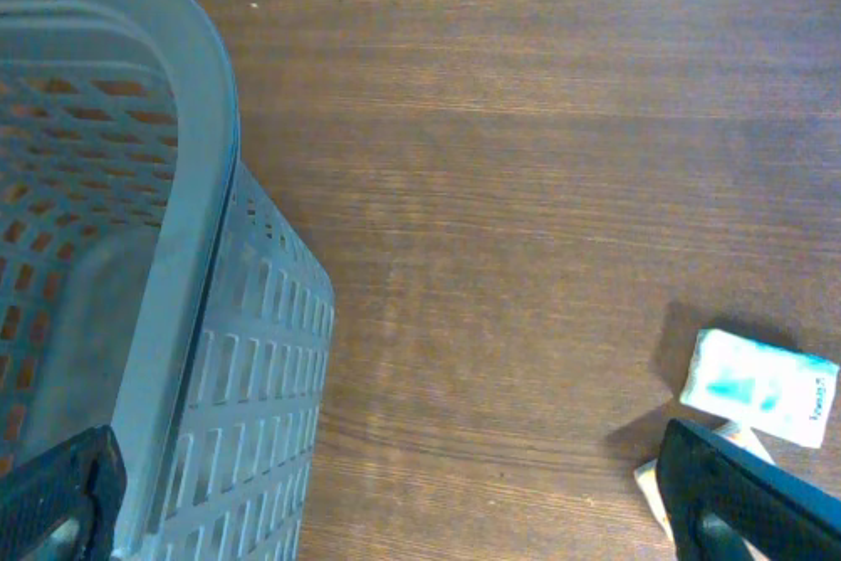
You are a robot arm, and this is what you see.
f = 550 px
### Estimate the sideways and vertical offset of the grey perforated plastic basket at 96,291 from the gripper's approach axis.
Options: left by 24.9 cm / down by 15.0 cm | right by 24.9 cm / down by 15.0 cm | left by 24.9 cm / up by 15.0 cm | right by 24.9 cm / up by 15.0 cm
left by 24.9 cm / down by 15.0 cm

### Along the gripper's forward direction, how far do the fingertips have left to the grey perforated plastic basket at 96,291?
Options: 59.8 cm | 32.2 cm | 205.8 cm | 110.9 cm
32.2 cm

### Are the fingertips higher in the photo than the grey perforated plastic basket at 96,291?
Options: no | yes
no

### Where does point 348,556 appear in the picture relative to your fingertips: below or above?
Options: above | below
below

